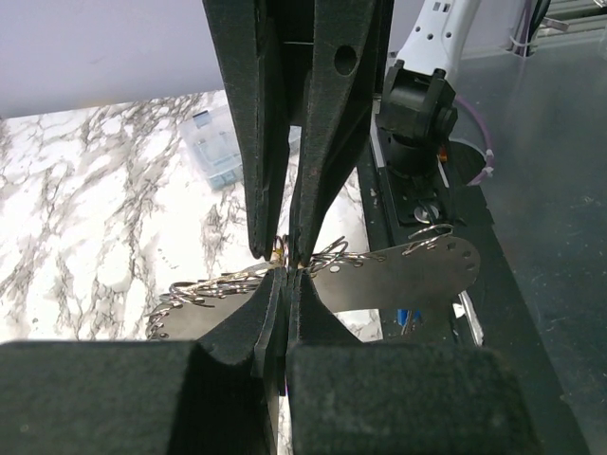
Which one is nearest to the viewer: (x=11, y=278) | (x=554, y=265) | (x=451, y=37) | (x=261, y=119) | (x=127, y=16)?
(x=261, y=119)

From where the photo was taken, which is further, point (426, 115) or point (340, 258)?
point (426, 115)

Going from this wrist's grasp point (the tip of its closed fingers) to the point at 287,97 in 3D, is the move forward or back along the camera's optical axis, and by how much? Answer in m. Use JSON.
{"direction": "forward", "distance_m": 0.021}

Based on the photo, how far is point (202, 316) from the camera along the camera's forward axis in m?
0.164

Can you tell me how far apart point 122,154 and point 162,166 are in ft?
0.299

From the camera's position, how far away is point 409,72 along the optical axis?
40.3cm

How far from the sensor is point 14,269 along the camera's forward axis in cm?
50.6

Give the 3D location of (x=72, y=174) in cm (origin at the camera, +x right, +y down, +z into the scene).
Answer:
(-39.1, -9.5, 61.5)

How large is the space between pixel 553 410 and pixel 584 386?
1.60 inches

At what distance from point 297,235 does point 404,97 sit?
1.042 feet

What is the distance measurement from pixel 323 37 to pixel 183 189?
0.476 m

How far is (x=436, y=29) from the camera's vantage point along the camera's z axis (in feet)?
1.262

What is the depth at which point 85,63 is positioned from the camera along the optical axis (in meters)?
0.695

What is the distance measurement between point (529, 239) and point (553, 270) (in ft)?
0.148

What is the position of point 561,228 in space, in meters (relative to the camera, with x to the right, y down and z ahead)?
(0.305, -0.004, 0.439)

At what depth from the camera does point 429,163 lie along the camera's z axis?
48.5cm

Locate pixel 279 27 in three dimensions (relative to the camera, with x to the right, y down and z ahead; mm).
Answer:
(-11, -79, 144)

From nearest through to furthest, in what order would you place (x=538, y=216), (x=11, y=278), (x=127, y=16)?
(x=538, y=216)
(x=11, y=278)
(x=127, y=16)

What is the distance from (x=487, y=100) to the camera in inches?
23.48

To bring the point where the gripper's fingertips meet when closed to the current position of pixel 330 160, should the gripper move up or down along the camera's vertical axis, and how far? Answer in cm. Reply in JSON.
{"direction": "up", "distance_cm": 4.8}

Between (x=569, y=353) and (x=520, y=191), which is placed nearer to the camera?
(x=569, y=353)

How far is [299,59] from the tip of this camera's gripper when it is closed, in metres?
0.091

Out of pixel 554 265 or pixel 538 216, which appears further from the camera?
pixel 538 216

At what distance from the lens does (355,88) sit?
0.500 ft

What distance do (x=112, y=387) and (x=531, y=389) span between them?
1.336ft

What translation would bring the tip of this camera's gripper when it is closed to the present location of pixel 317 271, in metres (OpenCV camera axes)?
(0.011, -0.002, 0.011)

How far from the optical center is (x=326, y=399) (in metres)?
0.030
